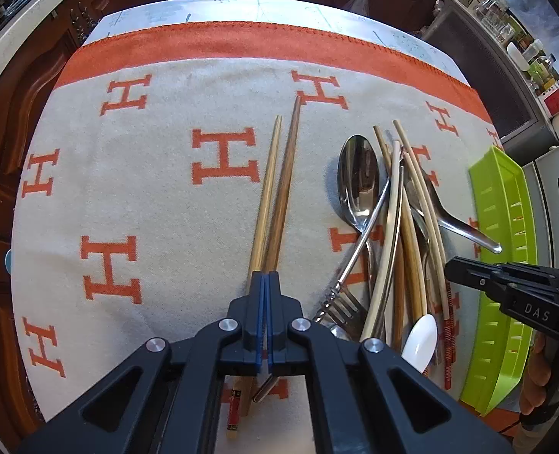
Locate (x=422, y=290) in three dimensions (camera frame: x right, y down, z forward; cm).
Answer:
(11.1, 5.0, 15.4)

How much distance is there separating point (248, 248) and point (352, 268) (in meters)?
0.070

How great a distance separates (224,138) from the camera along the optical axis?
0.156 m

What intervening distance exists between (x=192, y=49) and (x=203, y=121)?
0.323 feet

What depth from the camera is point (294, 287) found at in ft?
0.479

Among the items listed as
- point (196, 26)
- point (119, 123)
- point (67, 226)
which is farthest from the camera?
point (196, 26)

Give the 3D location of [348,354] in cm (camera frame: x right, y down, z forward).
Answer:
(2.4, 4.4, 7.0)

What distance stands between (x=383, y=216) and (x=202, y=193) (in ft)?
0.432

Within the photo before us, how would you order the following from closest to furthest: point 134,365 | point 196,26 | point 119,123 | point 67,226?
point 134,365 < point 67,226 < point 119,123 < point 196,26

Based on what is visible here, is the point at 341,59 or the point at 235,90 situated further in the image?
the point at 341,59

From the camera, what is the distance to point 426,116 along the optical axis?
211 millimetres

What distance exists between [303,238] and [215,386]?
0.366ft

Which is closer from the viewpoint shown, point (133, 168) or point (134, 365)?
point (134, 365)

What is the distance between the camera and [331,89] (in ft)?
0.611

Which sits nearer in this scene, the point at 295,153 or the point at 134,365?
the point at 134,365

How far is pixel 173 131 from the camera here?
0.150 m

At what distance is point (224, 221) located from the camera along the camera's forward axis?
0.145 metres

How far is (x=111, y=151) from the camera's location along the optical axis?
5.41 inches

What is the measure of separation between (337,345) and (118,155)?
17.9 cm

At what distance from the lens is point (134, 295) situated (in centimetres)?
12.4

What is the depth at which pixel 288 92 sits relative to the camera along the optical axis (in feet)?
0.576

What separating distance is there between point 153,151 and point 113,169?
3.4cm

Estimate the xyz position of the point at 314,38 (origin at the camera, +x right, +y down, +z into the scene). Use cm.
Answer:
(4.4, -21.3, 20.3)
